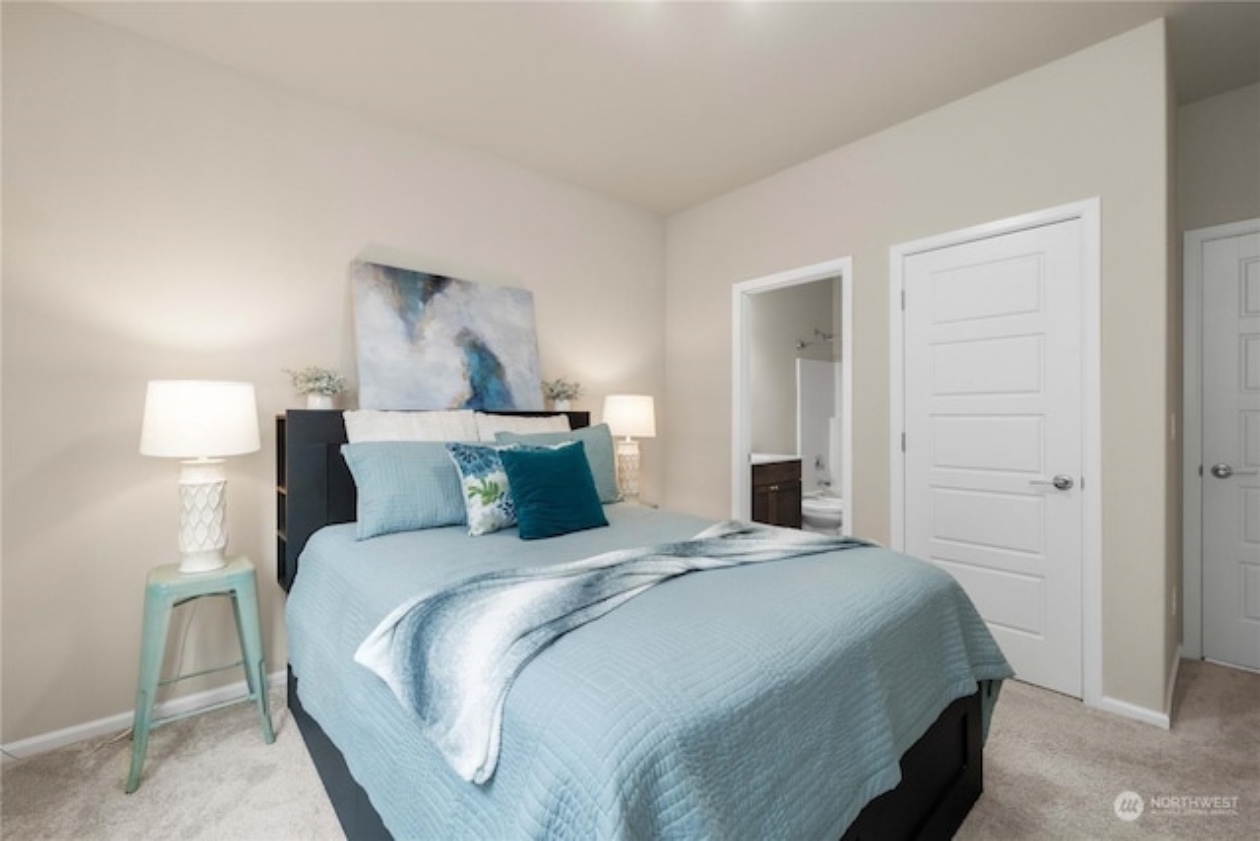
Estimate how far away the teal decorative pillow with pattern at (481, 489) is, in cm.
218.4
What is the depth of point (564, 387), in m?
3.47
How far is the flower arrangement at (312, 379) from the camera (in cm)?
257.4
